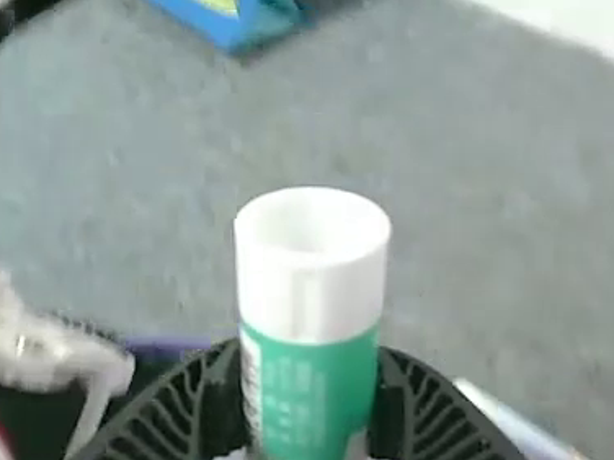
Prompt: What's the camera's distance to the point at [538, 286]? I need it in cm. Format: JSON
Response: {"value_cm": 41}

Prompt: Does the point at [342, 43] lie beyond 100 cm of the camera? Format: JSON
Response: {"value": false}

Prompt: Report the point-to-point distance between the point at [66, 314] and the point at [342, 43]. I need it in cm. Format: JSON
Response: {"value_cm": 31}

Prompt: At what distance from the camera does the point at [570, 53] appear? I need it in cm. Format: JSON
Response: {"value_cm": 55}

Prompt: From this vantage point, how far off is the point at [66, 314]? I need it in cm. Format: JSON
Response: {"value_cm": 45}

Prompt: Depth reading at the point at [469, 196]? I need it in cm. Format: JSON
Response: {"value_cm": 47}

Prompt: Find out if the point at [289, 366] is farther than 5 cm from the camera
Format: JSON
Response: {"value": true}

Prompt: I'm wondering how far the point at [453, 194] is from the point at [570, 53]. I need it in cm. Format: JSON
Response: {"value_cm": 17}

